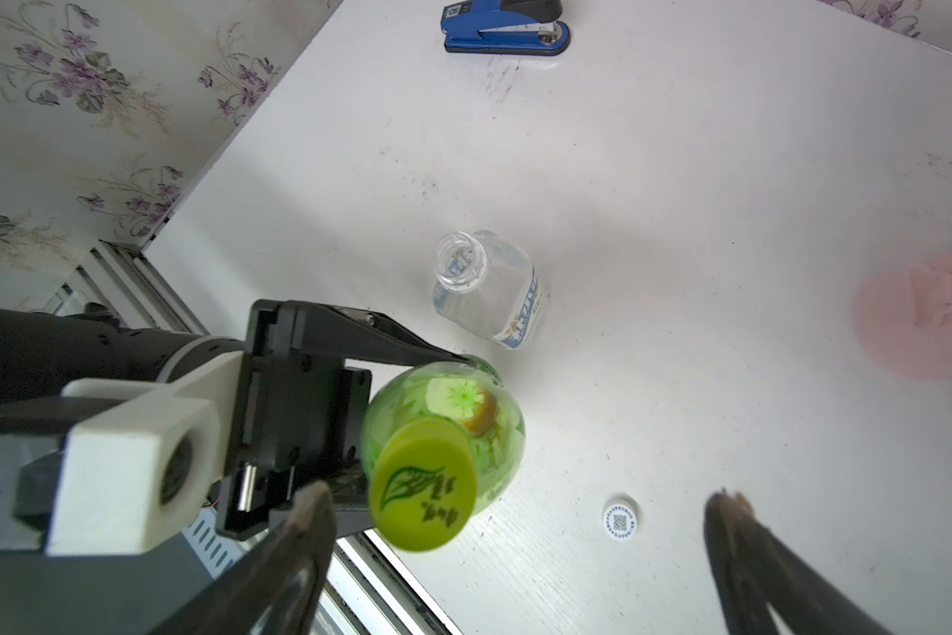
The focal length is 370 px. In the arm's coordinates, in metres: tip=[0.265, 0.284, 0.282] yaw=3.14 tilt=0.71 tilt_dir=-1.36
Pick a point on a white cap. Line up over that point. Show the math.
White cap: pixel (620, 509)
Where the gripper would land: (565, 427)
Gap right in the image ≈ 0.047 m
Gap up in the image ≈ -0.066 m
Image right, in the arm's axes = (cos(yaw), sin(yaw)) = (cos(3.14), sin(3.14)) = (-1.000, 0.002)
Image up, in the arm's axes = (-sin(yaw), cos(yaw)) = (-0.002, -1.000)
Move = gap right × image right + gap up × image up = 0.047 × (-1.000, 0.002) + (-0.066) × (-0.002, -1.000) = (-0.047, 0.066) m
New position = tip + move = (0.265, 0.284) + (-0.047, 0.066) = (0.218, 0.350) m
Distance to move = √((-0.047)² + 0.066²) = 0.081 m
Lined up already (within 0.02 m)? 0.081 ≥ 0.02, so no
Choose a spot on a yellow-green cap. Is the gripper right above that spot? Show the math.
Yellow-green cap: pixel (426, 485)
Where the gripper would land: (565, 427)
Gap right in the image ≈ -0.025 m
Gap up in the image ≈ 0.005 m (measured parallel to the ground, though from here the point appears below the landing spot)
Image right, in the arm's axes = (cos(yaw), sin(yaw)) = (cos(3.14), sin(3.14)) = (-1.000, 0.002)
Image up, in the arm's axes = (-sin(yaw), cos(yaw)) = (-0.002, -1.000)
Move = gap right × image right + gap up × image up = -0.025 × (-1.000, 0.002) + 0.005 × (-0.002, -1.000) = (0.025, -0.005) m
New position = tip + move = (0.265, 0.284) + (0.025, -0.005) = (0.290, 0.279) m
Distance to move = √(0.025² + (-0.005)²) = 0.025 m
Lined up (within 0.02 m)? 0.025 ≥ 0.02, so no
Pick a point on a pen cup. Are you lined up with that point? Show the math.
Pen cup: pixel (931, 330)
Where the gripper would land: (565, 427)
Gap right in the image ≈ 0.282 m
Gap up in the image ≈ 0.074 m
Image right, in the arm's axes = (cos(yaw), sin(yaw)) = (cos(3.14), sin(3.14)) = (-1.000, 0.002)
Image up, in the arm's axes = (-sin(yaw), cos(yaw)) = (-0.002, -1.000)
Move = gap right × image right + gap up × image up = 0.282 × (-1.000, 0.002) + 0.074 × (-0.002, -1.000) = (-0.282, -0.073) m
New position = tip + move = (0.265, 0.284) + (-0.282, -0.073) = (-0.017, 0.211) m
Distance to move = √((-0.282)² + (-0.073)²) = 0.291 m
Lined up (within 0.02 m)? 0.291 ≥ 0.02, so no
